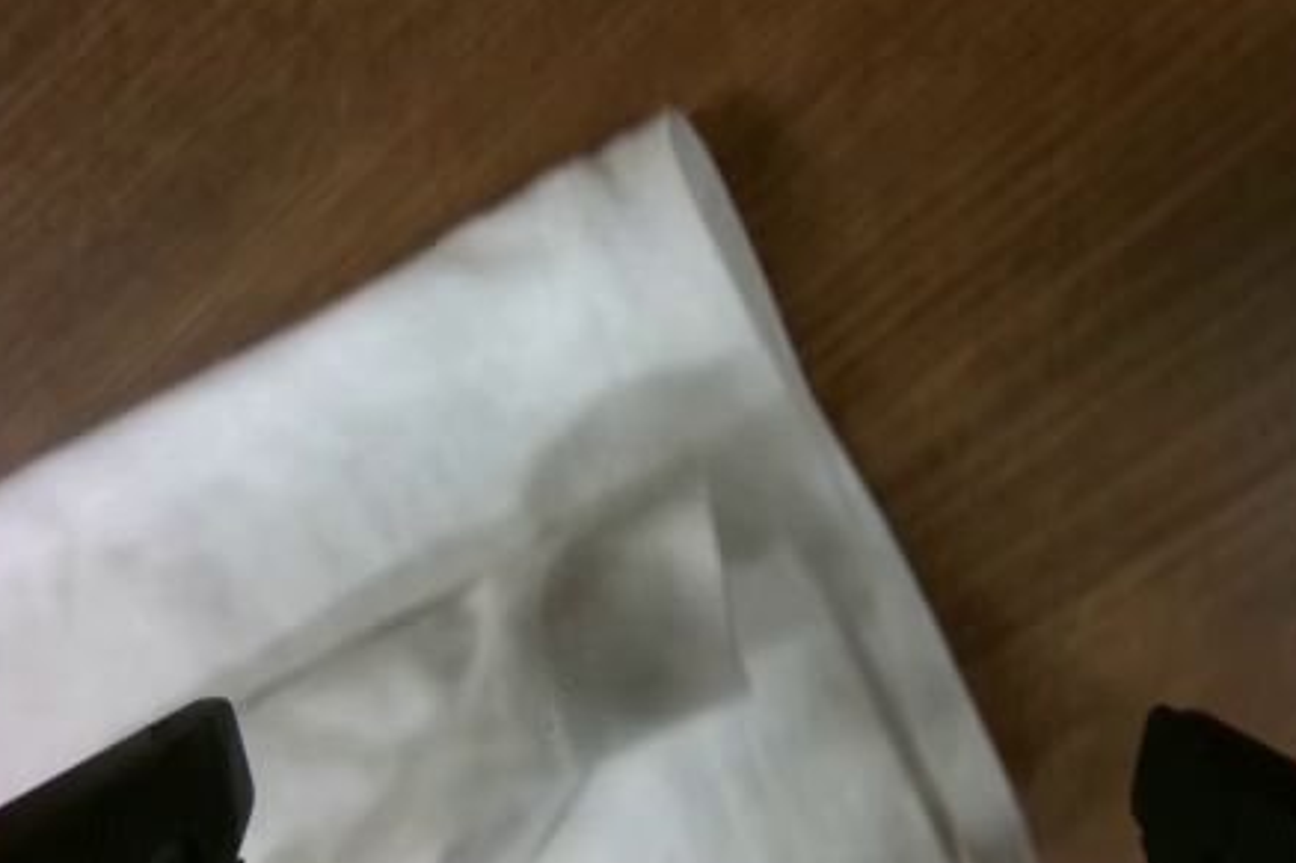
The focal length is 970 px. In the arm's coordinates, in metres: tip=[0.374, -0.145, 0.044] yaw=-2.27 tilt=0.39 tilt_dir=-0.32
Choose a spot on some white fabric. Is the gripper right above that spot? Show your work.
White fabric: at (538, 410)
Where the gripper would land: (766, 598)
Error right in the image ≈ -0.037 m
Error up in the image ≈ 0.028 m
Image right, in the arm's axes = (cos(yaw), sin(yaw)) = (cos(-2.27), sin(-2.27)) = (-0.644, -0.765)
Image up, in the arm's axes = (-sin(yaw), cos(yaw)) = (0.765, -0.644)
Move = error right · image right + error up · image up = -0.037 · (-0.644, -0.765) + 0.028 · (0.765, -0.644) = (0.045, 0.010) m
New position = tip + move = (0.374, -0.145) + (0.045, 0.010) = (0.419, -0.135) m
Distance to move = √(0.045² + 0.010²) = 0.046 m
Lined up (within 0.02 m)? 0.046 ≥ 0.02, so no
